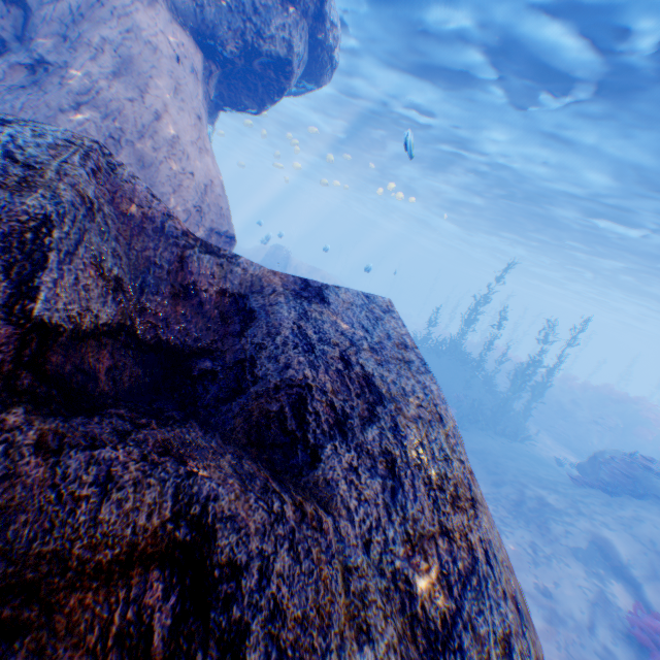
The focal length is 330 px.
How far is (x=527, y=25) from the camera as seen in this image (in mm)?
8609

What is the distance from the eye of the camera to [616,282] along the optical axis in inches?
1182

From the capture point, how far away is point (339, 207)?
2709 inches

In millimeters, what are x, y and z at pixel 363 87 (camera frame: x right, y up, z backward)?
(1572, 11390, -15477)

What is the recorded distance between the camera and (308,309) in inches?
102

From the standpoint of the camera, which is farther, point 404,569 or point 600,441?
point 600,441

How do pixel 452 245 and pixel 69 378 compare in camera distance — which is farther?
pixel 452 245

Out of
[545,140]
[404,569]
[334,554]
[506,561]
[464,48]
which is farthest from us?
[545,140]

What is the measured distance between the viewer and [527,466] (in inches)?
571

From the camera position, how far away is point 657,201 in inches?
554

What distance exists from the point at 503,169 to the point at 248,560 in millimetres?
21057

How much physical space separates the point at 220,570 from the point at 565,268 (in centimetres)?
4106

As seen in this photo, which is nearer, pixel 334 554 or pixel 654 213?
pixel 334 554

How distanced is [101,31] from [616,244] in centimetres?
2702

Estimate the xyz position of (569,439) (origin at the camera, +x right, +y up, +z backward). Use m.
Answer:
(15.28, -7.00, -21.03)

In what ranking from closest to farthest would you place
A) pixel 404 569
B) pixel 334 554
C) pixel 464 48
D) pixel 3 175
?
pixel 334 554
pixel 404 569
pixel 3 175
pixel 464 48

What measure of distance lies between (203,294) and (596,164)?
17.2m

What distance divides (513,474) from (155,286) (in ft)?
50.1

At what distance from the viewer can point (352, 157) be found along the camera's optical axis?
1096 inches

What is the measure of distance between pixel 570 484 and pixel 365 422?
14851 mm

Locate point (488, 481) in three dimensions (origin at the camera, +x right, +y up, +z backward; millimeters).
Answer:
(6176, -5894, -12875)

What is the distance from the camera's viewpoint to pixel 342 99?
17.7 metres

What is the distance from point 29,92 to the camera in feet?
15.8
